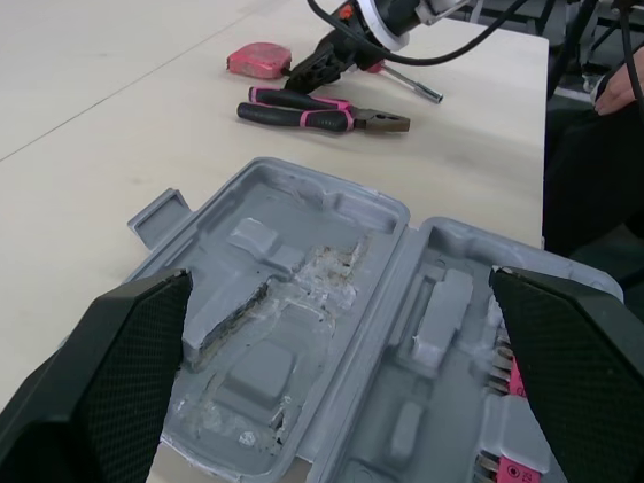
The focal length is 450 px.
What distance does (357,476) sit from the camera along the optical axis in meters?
0.18

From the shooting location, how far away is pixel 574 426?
2.89 inches

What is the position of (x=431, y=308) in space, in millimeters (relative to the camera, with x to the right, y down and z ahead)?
(58, 36, 243)

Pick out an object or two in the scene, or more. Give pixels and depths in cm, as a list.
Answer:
- case (320, 349): 23.0 cm
- pink-handled screwdriver (405, 82): 49.6 cm

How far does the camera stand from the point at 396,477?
186 mm

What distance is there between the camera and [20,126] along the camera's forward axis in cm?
38.1

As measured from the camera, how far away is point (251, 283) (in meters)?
0.24

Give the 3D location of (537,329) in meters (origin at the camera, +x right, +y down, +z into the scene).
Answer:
(0.040, 0.016, 0.085)

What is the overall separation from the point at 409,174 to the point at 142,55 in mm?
338

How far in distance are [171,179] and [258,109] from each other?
0.363 feet

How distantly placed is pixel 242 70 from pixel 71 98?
0.17 metres

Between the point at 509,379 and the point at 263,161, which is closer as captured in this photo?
the point at 509,379

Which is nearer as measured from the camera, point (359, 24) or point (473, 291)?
point (473, 291)

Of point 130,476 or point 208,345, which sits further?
point 208,345

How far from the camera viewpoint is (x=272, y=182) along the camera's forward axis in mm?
327

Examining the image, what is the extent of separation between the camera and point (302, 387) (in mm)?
214

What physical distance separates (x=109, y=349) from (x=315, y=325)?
0.18 meters

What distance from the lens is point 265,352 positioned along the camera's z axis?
225 millimetres
